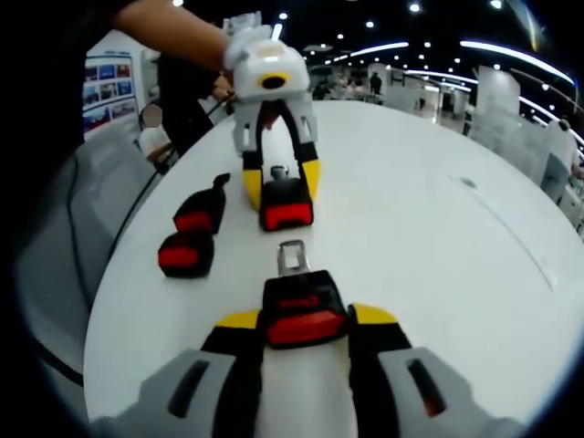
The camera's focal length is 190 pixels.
- Note to self: check how much farther pixel <327, 255> is from the camera than pixel <309, 335>. Give it in cm. Number only.
= 7.5
- Tell me: pixel <323, 380> or pixel <211, 366>, which is nearer the camera?
= pixel <211, 366>
- depth of pixel <302, 359>
Give it in cm. Number only.
= 10.3
- I want to know how far pixel <323, 380> is from pixel <432, 236>. Give it in cm. Number only.
= 17.7
- Is it more than 10 cm from the camera to pixel <432, 236>?
= yes
- Need depth of pixel <218, 273> from the camera. Give it in cm. Number only.
= 16.0
